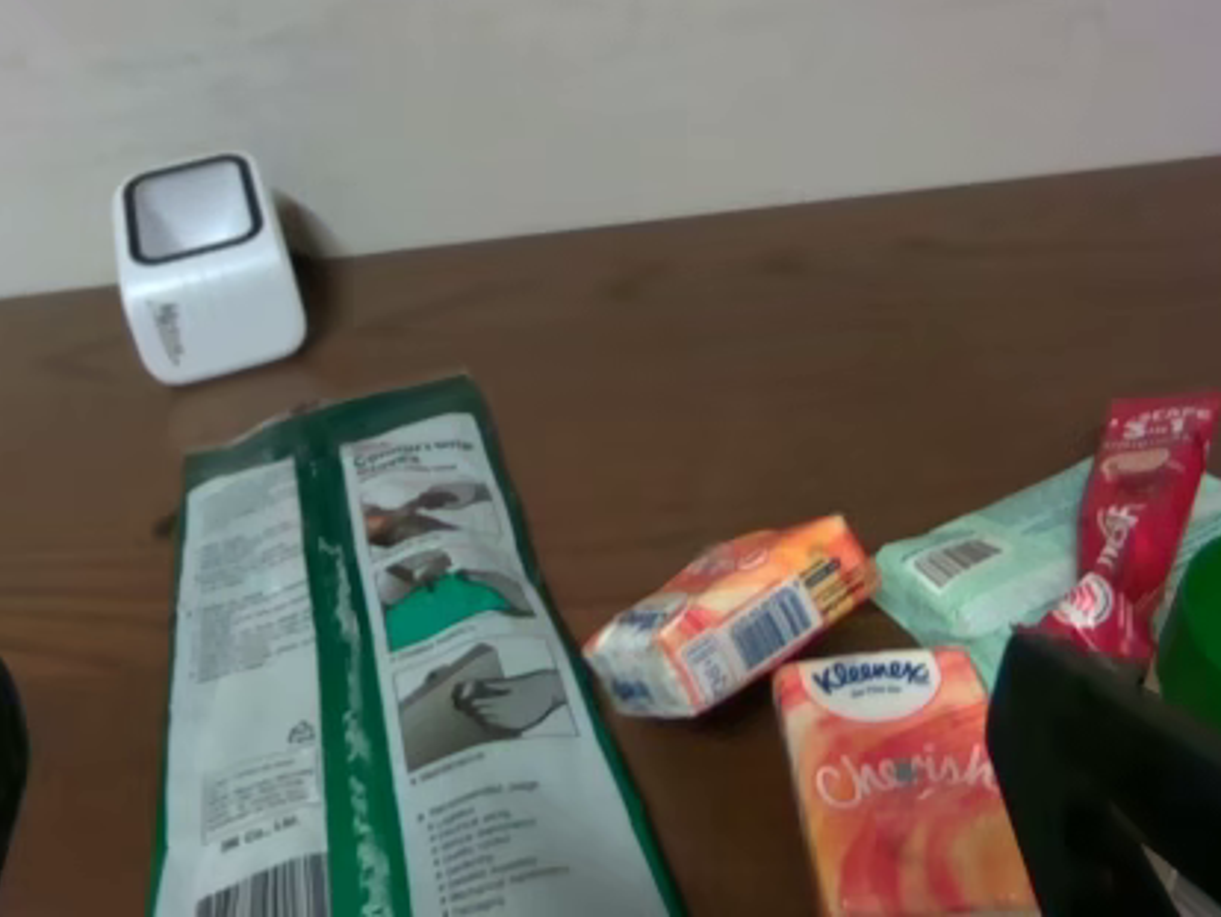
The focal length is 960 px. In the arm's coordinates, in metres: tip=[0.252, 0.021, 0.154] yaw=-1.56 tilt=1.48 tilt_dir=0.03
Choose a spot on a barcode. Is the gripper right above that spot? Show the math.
Barcode: at (777, 623)
Where the gripper would land: below the image
Error right in the image ≈ 0.057 m
Error up in the image ≈ 0.130 m
Image right, in the arm's axes = (cos(yaw), sin(yaw)) = (cos(-1.56), sin(-1.56)) = (0.011, -1.000)
Image up, in the arm's axes = (-sin(yaw), cos(yaw)) = (1.000, 0.011)
Move = error right · image right + error up · image up = 0.057 · (0.011, -1.000) + 0.130 · (1.000, 0.011) = (0.131, -0.056) m
New position = tip + move = (0.252, 0.021) + (0.131, -0.056) = (0.383, -0.035) m
Length of the move = √(0.131² + (-0.056)²) = 0.142 m
Lined up (within 0.02 m)? 0.142 ≥ 0.02, so no
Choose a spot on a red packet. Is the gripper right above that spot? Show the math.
Red packet: at (1151, 461)
Where the gripper would land: below the image
Error right in the image ≈ 0.186 m
Error up in the image ≈ 0.182 m
Image right, in the arm's axes = (cos(yaw), sin(yaw)) = (cos(-1.56), sin(-1.56)) = (0.011, -1.000)
Image up, in the arm's axes = (-sin(yaw), cos(yaw)) = (1.000, 0.011)
Move = error right · image right + error up · image up = 0.186 · (0.011, -1.000) + 0.182 · (1.000, 0.011) = (0.184, -0.184) m
New position = tip + move = (0.252, 0.021) + (0.184, -0.184) = (0.436, -0.163) m
Length of the move = √(0.184² + (-0.184)²) = 0.260 m
Lined up (within 0.02 m)? 0.260 ≥ 0.02, so no
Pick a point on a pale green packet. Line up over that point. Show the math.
Pale green packet: at (974, 579)
Where the gripper would land: below the image
Error right in the image ≈ 0.123 m
Error up in the image ≈ 0.158 m
Image right, in the arm's axes = (cos(yaw), sin(yaw)) = (cos(-1.56), sin(-1.56)) = (0.011, -1.000)
Image up, in the arm's axes = (-sin(yaw), cos(yaw)) = (1.000, 0.011)
Move = error right · image right + error up · image up = 0.123 · (0.011, -1.000) + 0.158 · (1.000, 0.011) = (0.159, -0.121) m
New position = tip + move = (0.252, 0.021) + (0.159, -0.121) = (0.411, -0.100) m
Length of the move = √(0.159² + (-0.121)²) = 0.200 m
Lined up before the move (within 0.02 m)? 0.200 ≥ 0.02, so no
